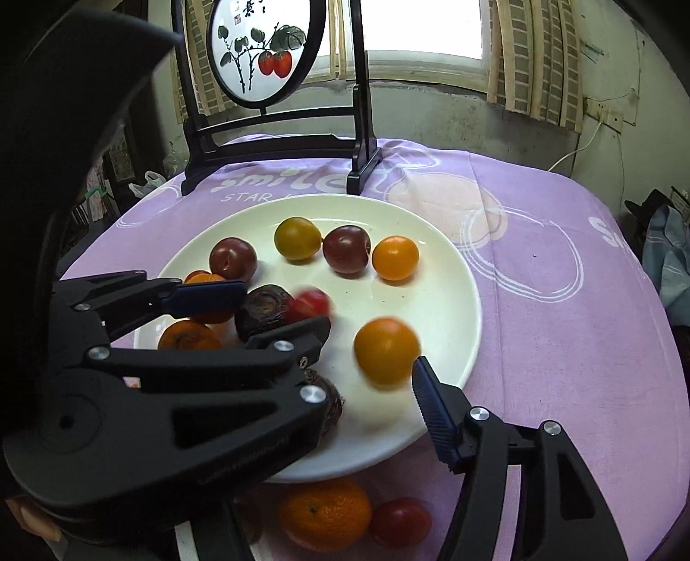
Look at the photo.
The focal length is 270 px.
### Okay, the surface at [424, 477] versus the surface at [316, 80]: which one's closer to the camera?
surface at [424, 477]

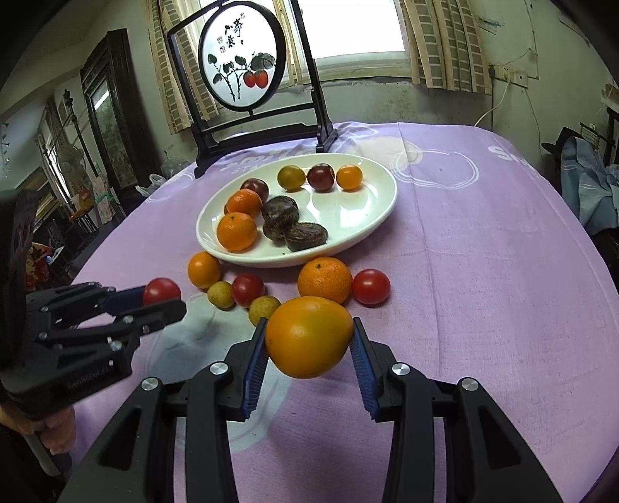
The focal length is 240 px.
### Okay, the surface at [186, 282] versus the surface at [242, 293]: which one's closer to the camera?
surface at [242, 293]

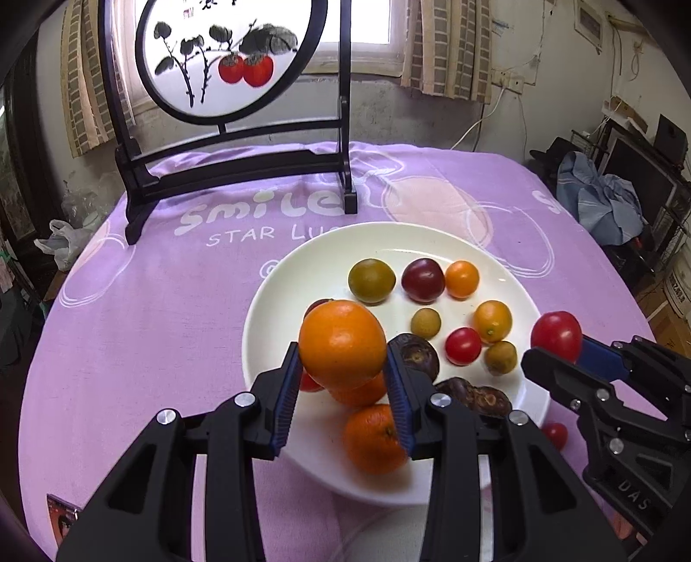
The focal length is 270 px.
### Okay, the surface at [480, 90] versus the surface at [326, 197]: which one's closer to the camera?
surface at [326, 197]

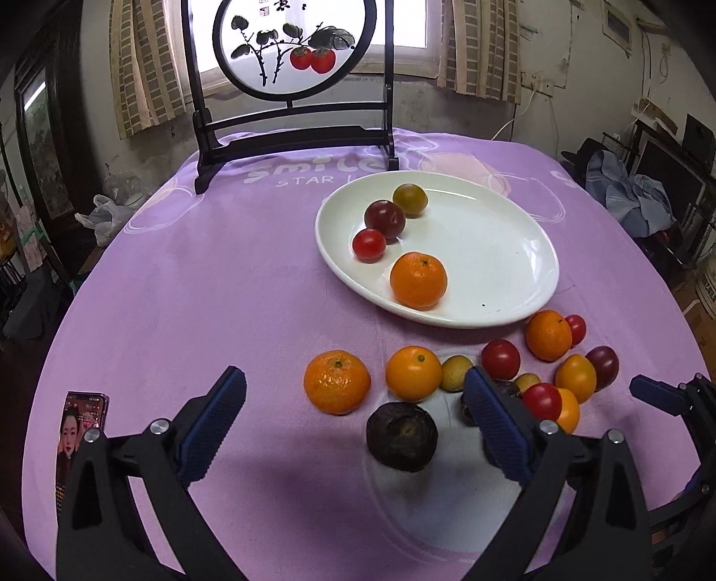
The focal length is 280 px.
### Okay, the surface at [389, 330] versus the surface at [430, 223]: which one's closer to the camera?
surface at [389, 330]

